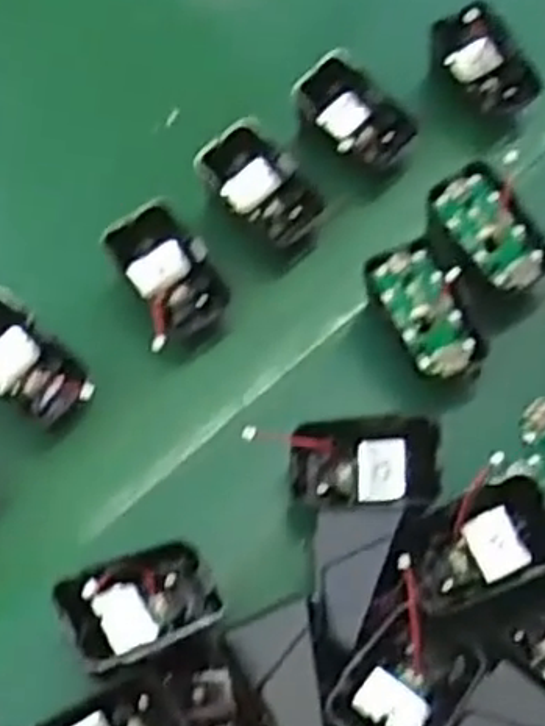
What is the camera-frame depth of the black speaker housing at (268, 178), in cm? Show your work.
Opposite edges: (211, 140), (310, 239)
Real size parallel to the image plane ≈ 7.7 cm
Size in pixels = √((310 - 211)² + (239 - 140)²) = 140 px
Focal length ≈ 980 px
Distance from the camera = focal length × real size / size in pixels = 980 × 7.7 / 140 = 53.9 cm
